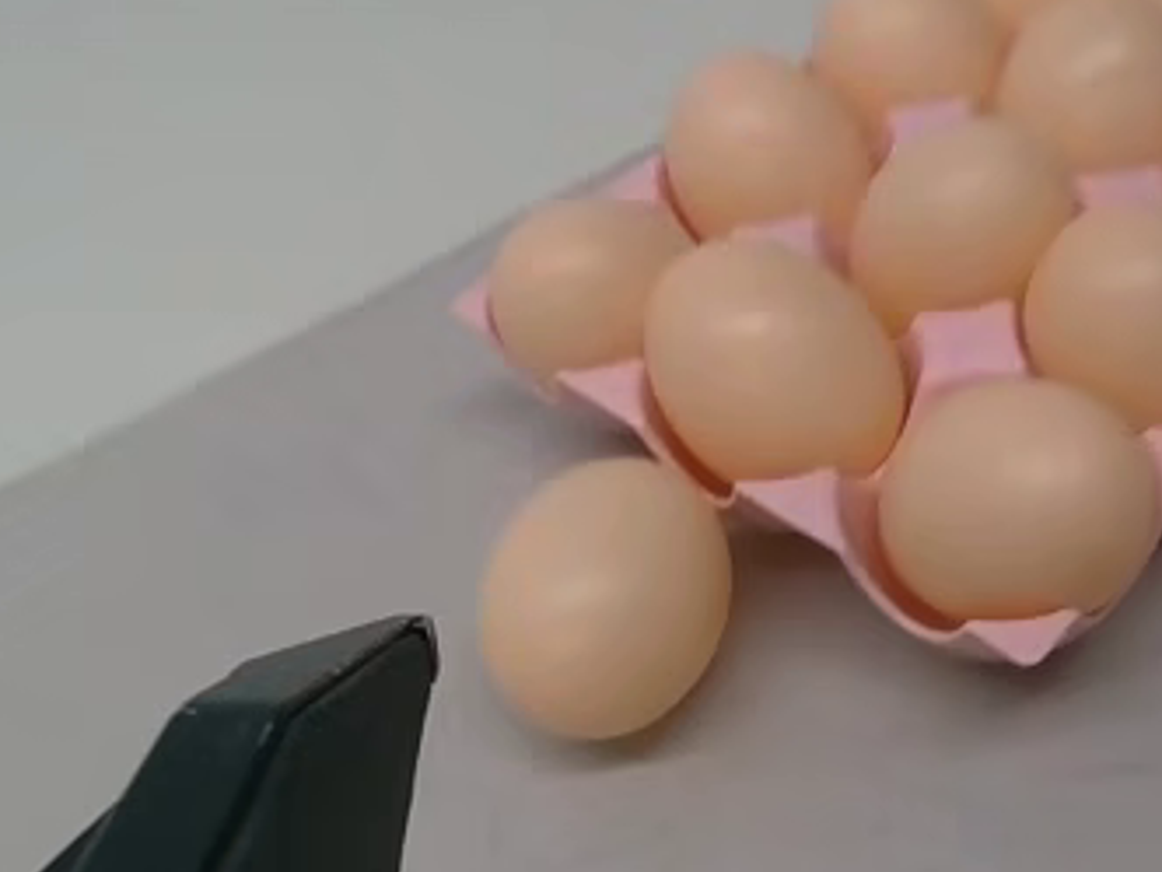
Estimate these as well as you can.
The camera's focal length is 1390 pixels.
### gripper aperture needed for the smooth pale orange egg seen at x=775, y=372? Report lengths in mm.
~39 millimetres

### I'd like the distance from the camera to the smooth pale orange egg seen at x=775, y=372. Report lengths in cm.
~21 centimetres

